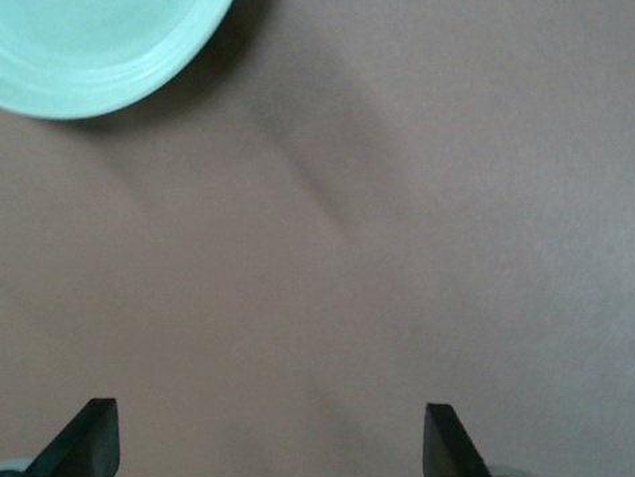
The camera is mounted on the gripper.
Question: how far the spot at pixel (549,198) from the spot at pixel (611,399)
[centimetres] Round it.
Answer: I get 11 centimetres.

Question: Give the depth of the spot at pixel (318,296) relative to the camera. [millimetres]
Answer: Maybe 268 millimetres.

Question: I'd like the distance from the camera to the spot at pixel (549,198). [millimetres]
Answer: It's roughly 234 millimetres from the lens.

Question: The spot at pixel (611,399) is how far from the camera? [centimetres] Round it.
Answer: Depth: 26 centimetres.

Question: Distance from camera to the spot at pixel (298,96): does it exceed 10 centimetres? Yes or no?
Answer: Yes.

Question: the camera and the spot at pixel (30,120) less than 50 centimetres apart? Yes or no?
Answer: Yes.

